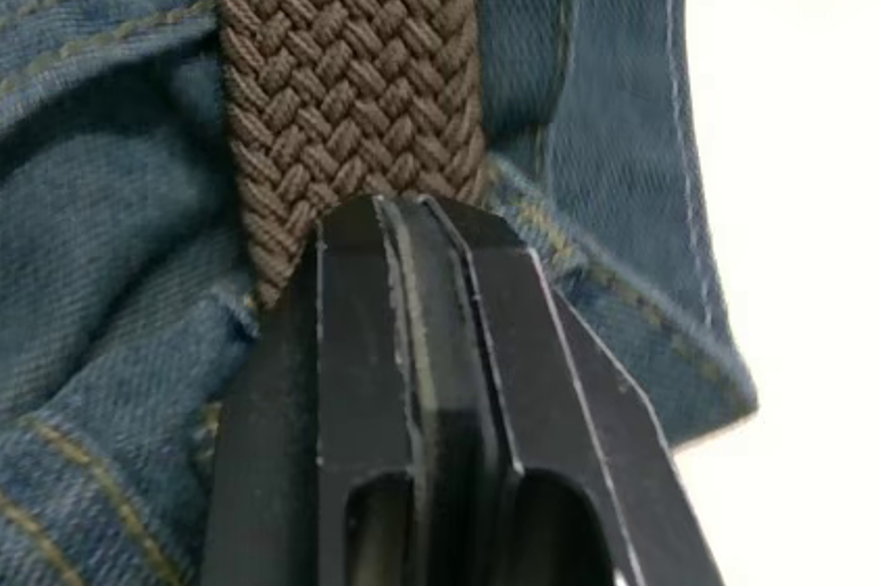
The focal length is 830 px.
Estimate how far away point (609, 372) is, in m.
0.065
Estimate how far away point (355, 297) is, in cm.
6.7
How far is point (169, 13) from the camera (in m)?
0.094
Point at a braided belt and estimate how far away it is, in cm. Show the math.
Location: (351, 36)
Edges: (228, 82), (478, 66)
Size in pixels = √((478 − 228)² + (82 − 66)²) = 251 px
Real size ≈ 2.8 cm
Depth = focal length × real size / size in pixels = 830 × 2.8 / 251 = 9.3 cm
